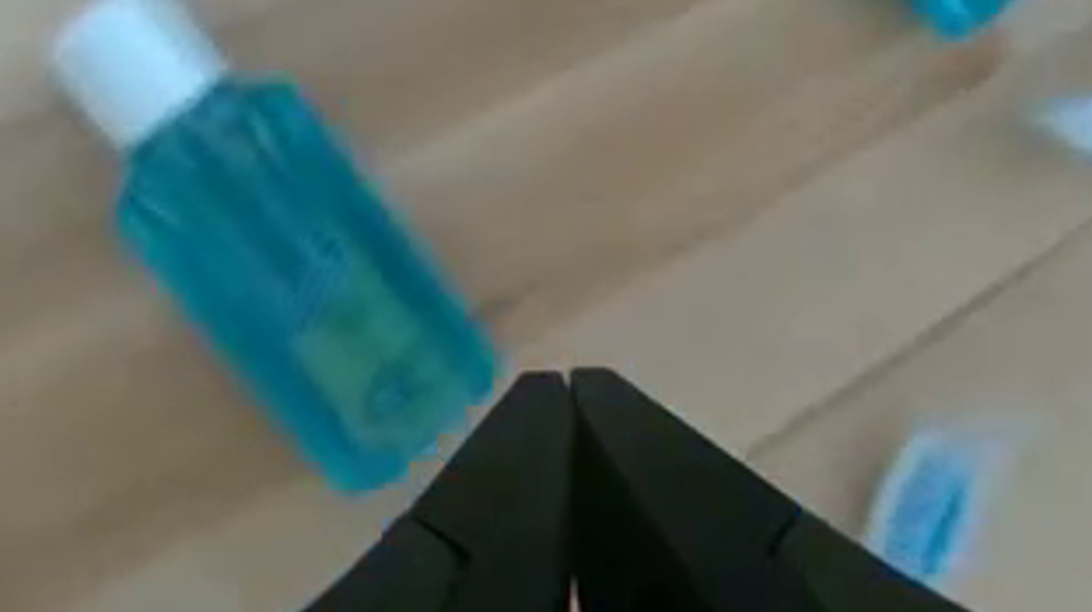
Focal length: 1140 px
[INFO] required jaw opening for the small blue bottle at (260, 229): 3.6 cm
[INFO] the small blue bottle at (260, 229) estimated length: 8.9 cm
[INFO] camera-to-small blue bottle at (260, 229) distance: 18.1 cm
